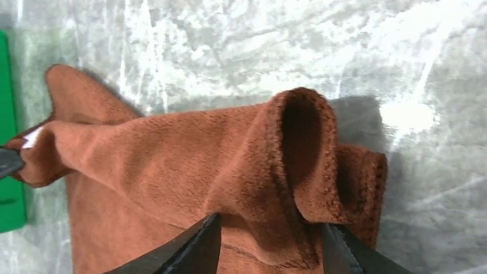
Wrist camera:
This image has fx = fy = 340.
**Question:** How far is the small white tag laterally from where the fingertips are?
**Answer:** 19.3 cm left

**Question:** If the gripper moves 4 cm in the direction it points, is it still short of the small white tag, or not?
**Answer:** yes

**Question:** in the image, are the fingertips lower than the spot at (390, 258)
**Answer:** no

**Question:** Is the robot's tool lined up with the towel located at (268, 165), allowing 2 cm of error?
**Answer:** no

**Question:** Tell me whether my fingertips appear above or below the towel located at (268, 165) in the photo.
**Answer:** below

